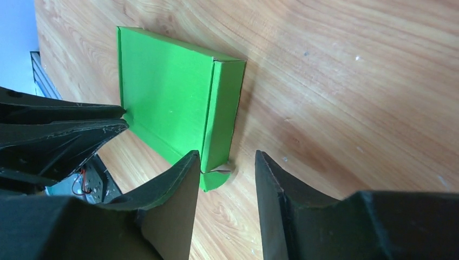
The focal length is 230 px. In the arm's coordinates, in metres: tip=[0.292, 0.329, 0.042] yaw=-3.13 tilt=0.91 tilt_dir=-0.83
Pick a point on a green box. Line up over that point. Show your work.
Green box: pixel (181, 78)
Where the gripper would land: (244, 146)
Error right in the image ≈ -0.036 m
Error up in the image ≈ 0.048 m
Image right, in the arm's axes = (cos(yaw), sin(yaw)) = (cos(-3.13), sin(-3.13)) = (-1.000, -0.012)
Image up, in the arm's axes = (-sin(yaw), cos(yaw)) = (0.012, -1.000)
Move = error right * image right + error up * image up = -0.036 * (-1.000, -0.012) + 0.048 * (0.012, -1.000) = (0.037, -0.048) m
New position = tip + move = (0.292, 0.329) + (0.037, -0.048) = (0.329, 0.281) m
Length of the move = sqrt(0.037^2 + (-0.048)^2) = 0.061 m
Lined up to begin with (within 0.02 m)? 0.061 >= 0.02, so no
